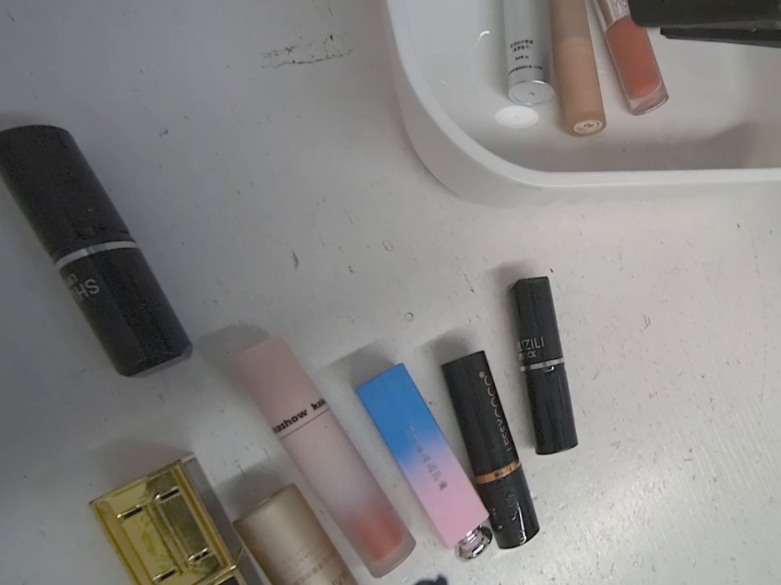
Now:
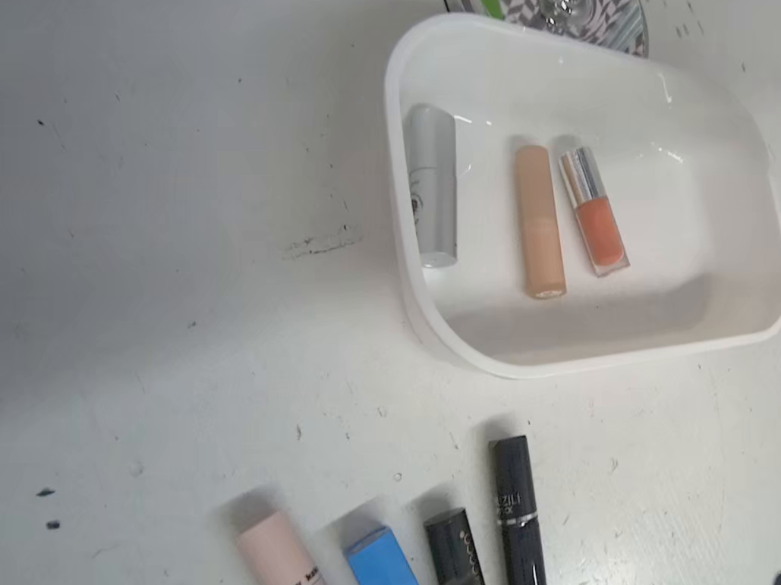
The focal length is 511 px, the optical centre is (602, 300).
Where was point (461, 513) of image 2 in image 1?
[480, 355]
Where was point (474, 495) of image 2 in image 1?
[494, 341]
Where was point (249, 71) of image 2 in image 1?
out of view
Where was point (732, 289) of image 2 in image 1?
[778, 137]
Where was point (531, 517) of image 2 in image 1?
[558, 364]
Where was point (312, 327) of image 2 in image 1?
[303, 148]
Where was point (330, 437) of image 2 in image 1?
[332, 269]
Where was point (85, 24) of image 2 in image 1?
out of view
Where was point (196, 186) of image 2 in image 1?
out of view
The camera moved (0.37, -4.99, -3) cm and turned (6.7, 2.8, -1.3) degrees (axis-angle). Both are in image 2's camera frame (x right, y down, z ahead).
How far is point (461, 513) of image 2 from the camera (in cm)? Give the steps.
Same point in image 1: (480, 355)
Lens distortion: small, but non-square pixels can throw off triangulation
Estimated depth ≈ 24.6 cm
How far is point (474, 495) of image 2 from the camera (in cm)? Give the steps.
Same point in image 1: (494, 341)
Lens distortion: small, but non-square pixels can throw off triangulation
Estimated depth ≈ 26.7 cm
